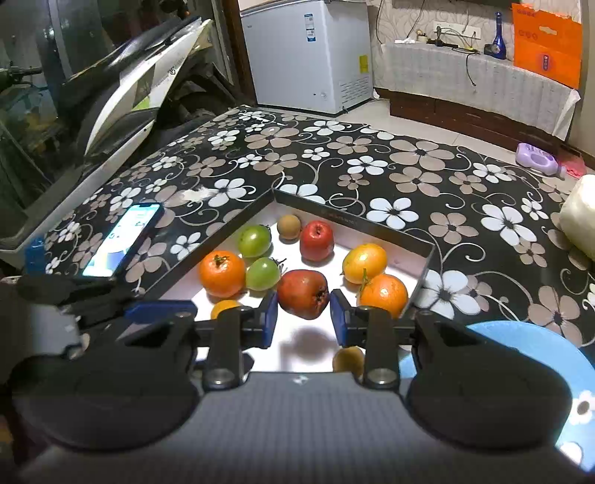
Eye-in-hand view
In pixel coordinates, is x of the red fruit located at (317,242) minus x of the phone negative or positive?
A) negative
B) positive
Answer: B)
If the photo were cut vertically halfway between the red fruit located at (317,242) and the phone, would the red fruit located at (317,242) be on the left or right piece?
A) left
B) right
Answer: B)
